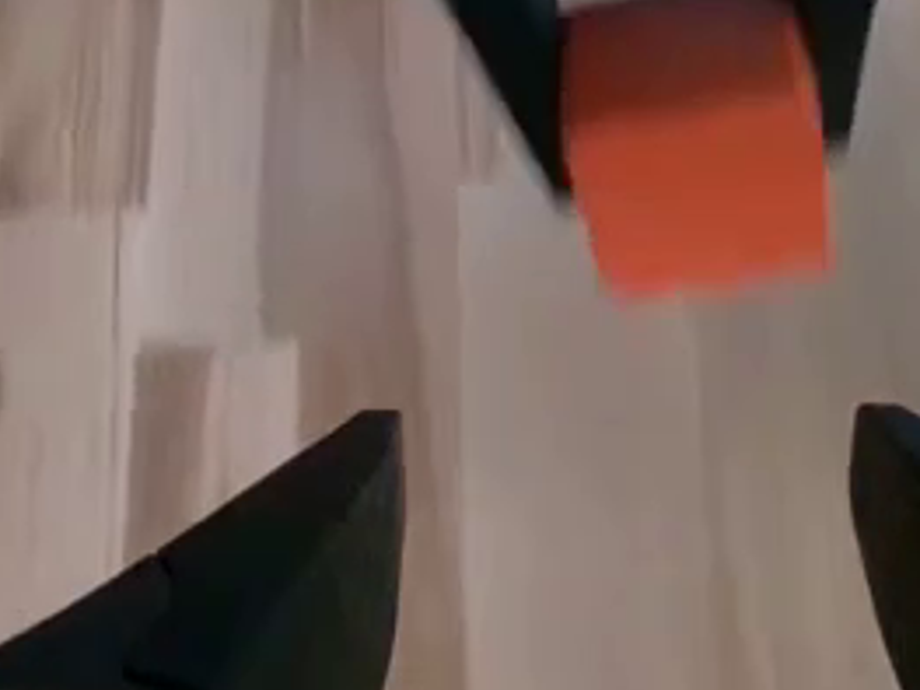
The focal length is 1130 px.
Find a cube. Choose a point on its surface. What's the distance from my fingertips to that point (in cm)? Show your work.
Where the fingertips would meet: pixel (647, 450), depth ≈ 10.9 cm
Cube: pixel (697, 145), depth ≈ 14.8 cm
Ahead = object depth - fingertip depth = 14.8 - 10.9 = 3.9 cm
Right of the fingertips ≈ 1.0 cm
Down from the fingertips ≈ -3.3 cm
Total distance = sqrt(ahead^2 + right^2 + down^2) = sqrt(3.9^2 + 1.0^2 + (-3.3)^2) = 5.2 cm
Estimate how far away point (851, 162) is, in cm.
33.8
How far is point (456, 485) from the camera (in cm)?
30.1
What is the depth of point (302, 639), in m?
0.073
